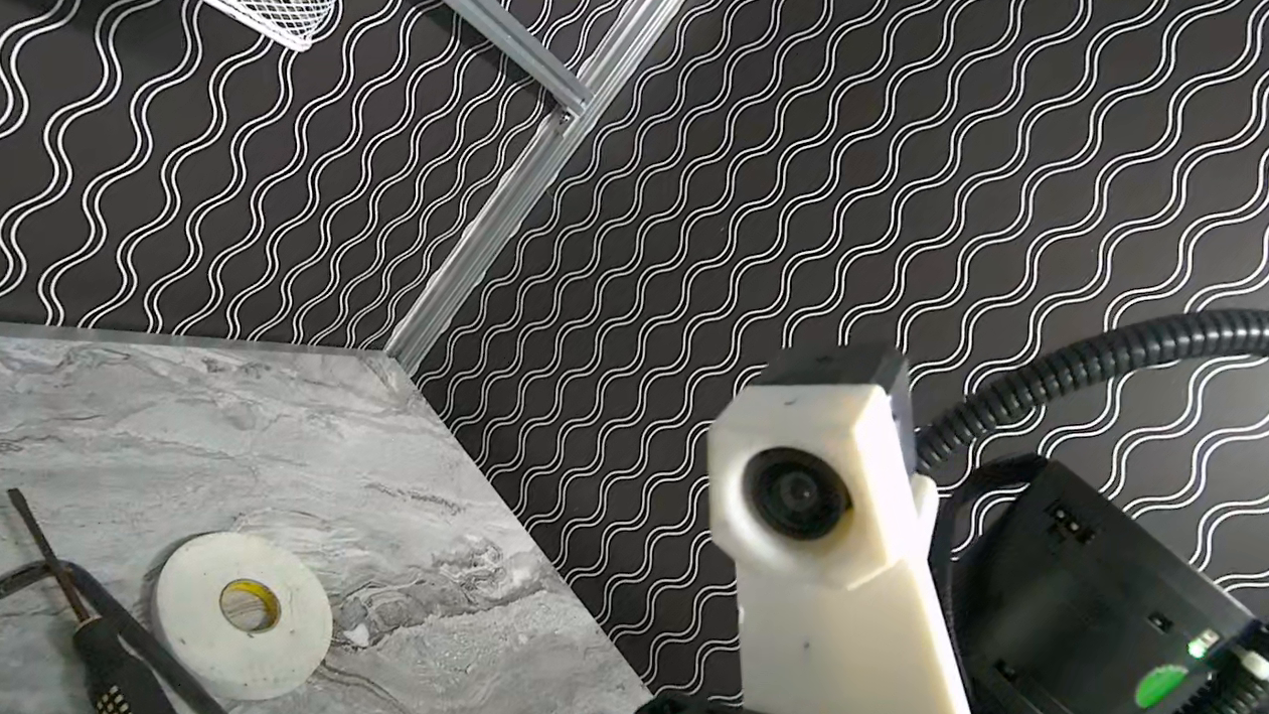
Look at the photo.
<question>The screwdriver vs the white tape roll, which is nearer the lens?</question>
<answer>The screwdriver.</answer>
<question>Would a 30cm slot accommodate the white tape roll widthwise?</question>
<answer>Yes.</answer>
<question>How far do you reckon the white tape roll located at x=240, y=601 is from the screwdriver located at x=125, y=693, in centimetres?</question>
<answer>11.1cm.</answer>
